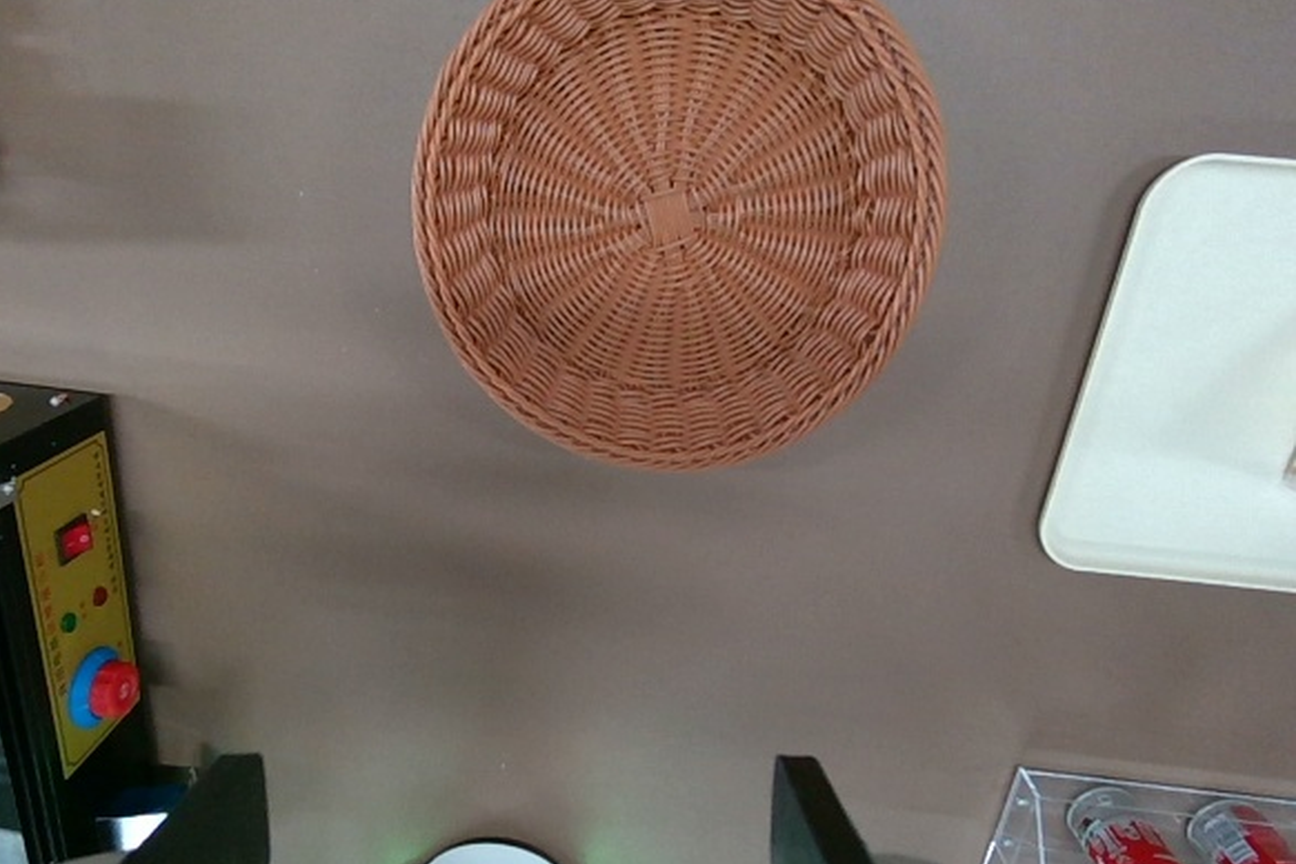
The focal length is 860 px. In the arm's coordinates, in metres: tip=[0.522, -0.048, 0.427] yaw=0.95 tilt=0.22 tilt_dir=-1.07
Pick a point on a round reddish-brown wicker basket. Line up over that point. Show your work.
Round reddish-brown wicker basket: pixel (681, 183)
Spot straight below the gripper: (629, 342)
Gap right in the picture ~ 0.030 m
Gap up in the picture ~ 0.097 m
Picture right, in the arm's axes = (cos(yaw), sin(yaw)) = (cos(0.95), sin(0.95)) = (0.582, 0.813)
Picture up, in the arm's axes = (-sin(yaw), cos(yaw)) = (-0.813, 0.582)
Move = gap right * picture right + gap up * picture up = 0.030 * (0.582, 0.813) + 0.097 * (-0.813, 0.582) = (-0.061, 0.081) m
New position = tip + move = (0.522, -0.048) + (-0.061, 0.081) = (0.461, 0.033) m
Distance to move = sqrt((-0.061)**2 + 0.081**2) = 0.101 m
Already lined up (within 0.02 m)? 0.101 >= 0.02, so no
